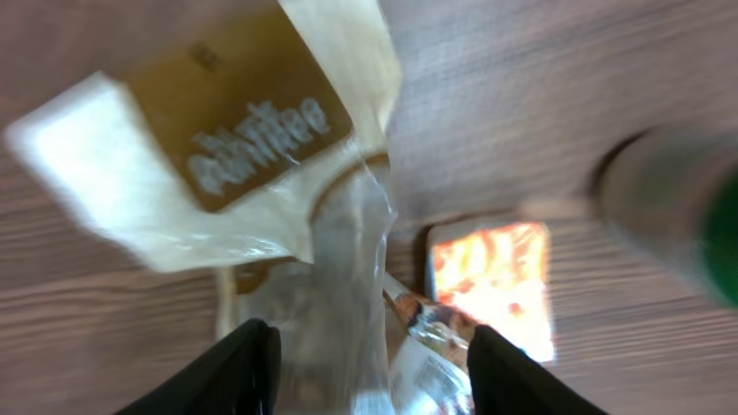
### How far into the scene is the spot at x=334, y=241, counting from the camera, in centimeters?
roughly 16.3 centimeters

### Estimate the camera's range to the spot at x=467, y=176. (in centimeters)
roughly 18.9 centimeters

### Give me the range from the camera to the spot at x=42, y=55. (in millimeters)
roughly 168 millimeters

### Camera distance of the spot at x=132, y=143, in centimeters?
roughly 16.9 centimeters

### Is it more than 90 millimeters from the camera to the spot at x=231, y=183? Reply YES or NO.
YES

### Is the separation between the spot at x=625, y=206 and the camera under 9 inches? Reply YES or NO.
YES

